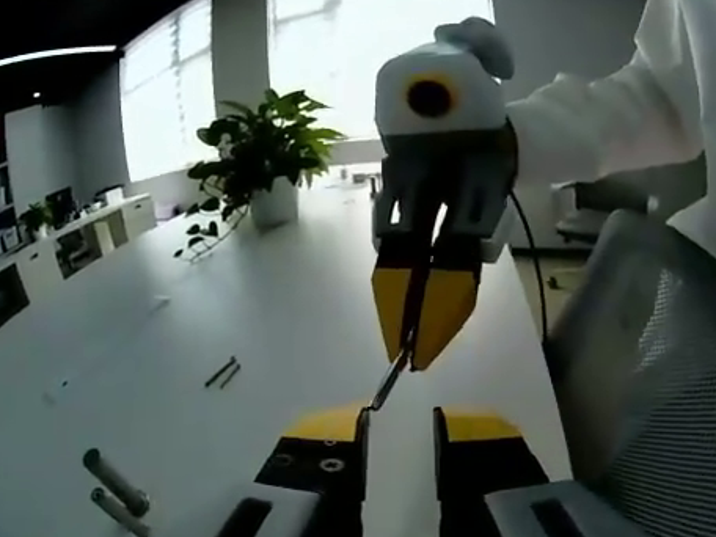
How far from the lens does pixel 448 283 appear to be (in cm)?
14.6

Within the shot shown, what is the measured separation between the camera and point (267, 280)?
548 mm

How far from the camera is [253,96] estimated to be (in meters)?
2.44

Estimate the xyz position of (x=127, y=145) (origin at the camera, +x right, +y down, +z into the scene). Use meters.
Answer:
(-2.990, -1.518, 3.269)

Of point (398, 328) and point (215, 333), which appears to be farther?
point (215, 333)

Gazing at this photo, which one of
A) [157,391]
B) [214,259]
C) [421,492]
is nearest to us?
[421,492]

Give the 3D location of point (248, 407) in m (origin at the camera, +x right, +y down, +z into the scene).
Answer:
(-0.107, 0.132, 0.286)

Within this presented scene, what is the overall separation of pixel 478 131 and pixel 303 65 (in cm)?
264.3

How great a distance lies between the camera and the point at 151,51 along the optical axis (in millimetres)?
2654

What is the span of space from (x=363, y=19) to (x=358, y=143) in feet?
3.29

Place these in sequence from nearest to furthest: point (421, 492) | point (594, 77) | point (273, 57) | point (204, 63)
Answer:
point (421, 492), point (594, 77), point (273, 57), point (204, 63)

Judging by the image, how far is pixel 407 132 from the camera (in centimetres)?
17.7

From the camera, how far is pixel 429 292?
147mm

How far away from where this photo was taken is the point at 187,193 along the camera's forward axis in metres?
3.19

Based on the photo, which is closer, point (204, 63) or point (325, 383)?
point (325, 383)

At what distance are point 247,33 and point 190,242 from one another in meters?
2.54

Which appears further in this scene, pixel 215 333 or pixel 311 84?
pixel 311 84

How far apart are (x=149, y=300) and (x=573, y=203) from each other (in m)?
2.09

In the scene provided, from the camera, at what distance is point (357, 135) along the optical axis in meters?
2.38

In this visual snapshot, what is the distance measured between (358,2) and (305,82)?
2.551 feet

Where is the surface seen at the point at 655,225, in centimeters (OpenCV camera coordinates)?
(24.0, -3.5, 18.7)

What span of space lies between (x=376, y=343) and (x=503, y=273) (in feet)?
0.78

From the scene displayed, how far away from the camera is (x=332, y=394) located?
0.29 metres
